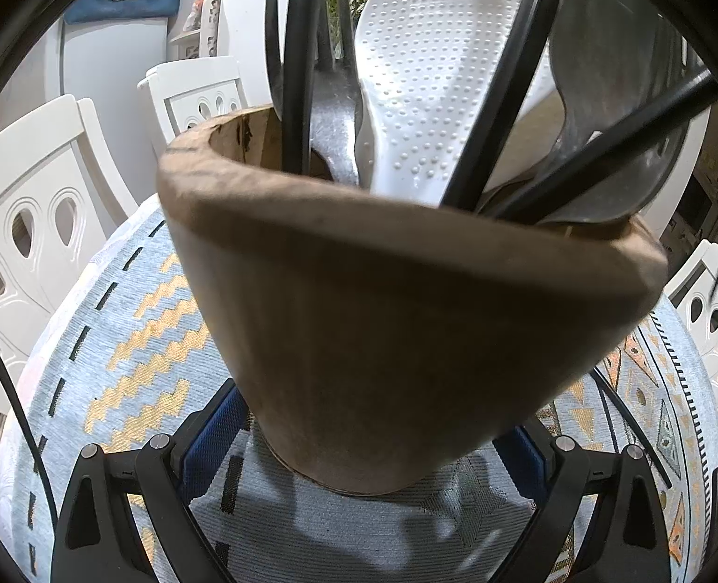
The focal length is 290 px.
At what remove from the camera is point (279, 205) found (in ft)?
0.10

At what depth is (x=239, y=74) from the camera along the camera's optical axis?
0.51 metres

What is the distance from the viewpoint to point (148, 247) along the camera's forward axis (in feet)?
0.61

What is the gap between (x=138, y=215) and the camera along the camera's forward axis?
0.746ft

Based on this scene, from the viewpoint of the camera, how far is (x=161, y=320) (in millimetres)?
148

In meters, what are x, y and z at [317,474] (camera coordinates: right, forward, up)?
(-0.015, 0.089, -0.067)

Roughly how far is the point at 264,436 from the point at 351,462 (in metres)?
0.06

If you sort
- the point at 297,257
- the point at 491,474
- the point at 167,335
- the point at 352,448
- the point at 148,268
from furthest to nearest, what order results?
the point at 148,268, the point at 167,335, the point at 491,474, the point at 352,448, the point at 297,257

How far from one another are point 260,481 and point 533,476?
4.14 inches

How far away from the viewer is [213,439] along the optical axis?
7.6 cm

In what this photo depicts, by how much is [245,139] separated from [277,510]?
13.1cm

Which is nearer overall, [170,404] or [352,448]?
[352,448]

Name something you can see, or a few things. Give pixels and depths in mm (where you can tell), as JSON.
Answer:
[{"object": "metal spoon", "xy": [611, 108]}, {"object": "white rice paddle", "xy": [424, 80]}, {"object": "wooden utensil holder", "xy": [386, 323], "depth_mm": 36}]

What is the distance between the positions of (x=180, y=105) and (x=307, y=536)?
557 mm

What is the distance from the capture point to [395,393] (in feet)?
0.15

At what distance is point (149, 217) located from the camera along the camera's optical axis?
0.21 meters

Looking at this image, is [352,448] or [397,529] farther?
[397,529]

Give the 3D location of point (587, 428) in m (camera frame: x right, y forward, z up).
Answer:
(0.152, 0.129, -0.089)
